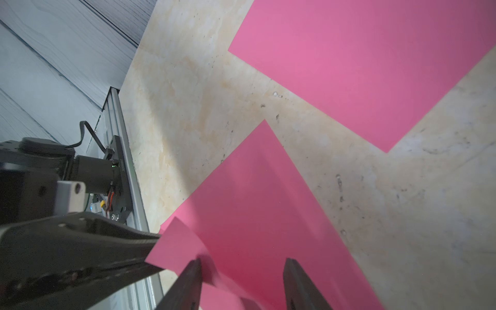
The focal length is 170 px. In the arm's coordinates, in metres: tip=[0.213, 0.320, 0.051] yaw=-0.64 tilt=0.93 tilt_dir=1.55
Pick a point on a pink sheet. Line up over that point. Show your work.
Pink sheet: pixel (255, 217)
Where the gripper would land: (279, 250)
Gap right in the picture ≈ -0.021 m
Gap up in the picture ≈ 0.021 m
Picture right, in the arm's axes = (cos(yaw), sin(yaw)) = (cos(-0.64), sin(-0.64)) = (0.802, -0.597)
Picture up, in the arm's axes = (-sin(yaw), cos(yaw)) = (0.597, 0.802)
Move = gap right * picture right + gap up * picture up = -0.021 * (0.802, -0.597) + 0.021 * (0.597, 0.802) = (-0.004, 0.029) m
Target = tip + move = (0.213, 0.320) + (-0.004, 0.029) = (0.209, 0.349) m
Length of the move = sqrt((-0.004)^2 + 0.029^2) = 0.029 m
Lined up already (within 0.02 m)? 0.029 >= 0.02, so no
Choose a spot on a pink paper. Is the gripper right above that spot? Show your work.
Pink paper: pixel (372, 59)
Where the gripper would land: (279, 250)
Gap right in the picture ≈ 0.071 m
Gap up in the picture ≈ 0.111 m
Picture right, in the arm's axes = (cos(yaw), sin(yaw)) = (cos(-0.64), sin(-0.64)) = (0.802, -0.597)
Picture up, in the arm's axes = (-sin(yaw), cos(yaw)) = (0.597, 0.802)
Move = gap right * picture right + gap up * picture up = 0.071 * (0.802, -0.597) + 0.111 * (0.597, 0.802) = (0.123, 0.047) m
Target = tip + move = (0.213, 0.320) + (0.123, 0.047) = (0.336, 0.367) m
Length of the move = sqrt(0.123^2 + 0.047^2) = 0.132 m
Lined up (within 0.02 m)? 0.132 >= 0.02, so no
